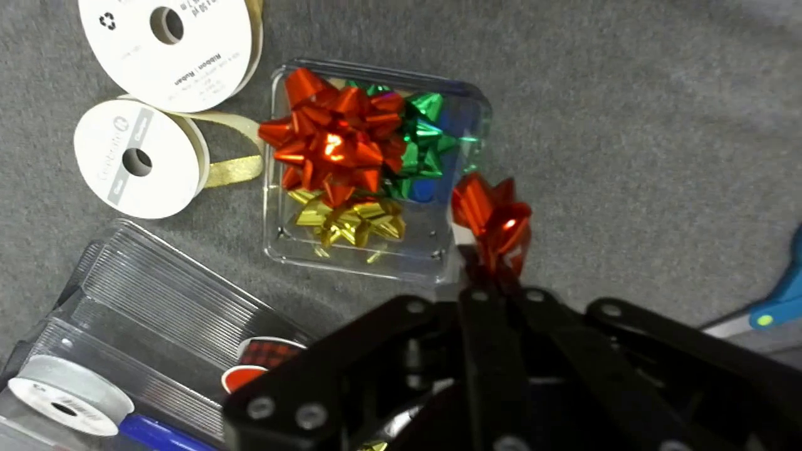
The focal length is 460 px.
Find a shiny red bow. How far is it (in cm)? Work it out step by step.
Position in the image: (335, 139)
Endpoints: (263, 123), (401, 160)
Apparent size = √((401 - 263)² + (160 - 123)²) = 143 px
Actual size ≈ 6.4 cm
Depth = focal length × actual size / apparent size = 460 × 6.4 / 143 = 20.6 cm
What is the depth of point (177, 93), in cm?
28.2
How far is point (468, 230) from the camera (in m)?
0.163
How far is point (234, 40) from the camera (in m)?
0.267
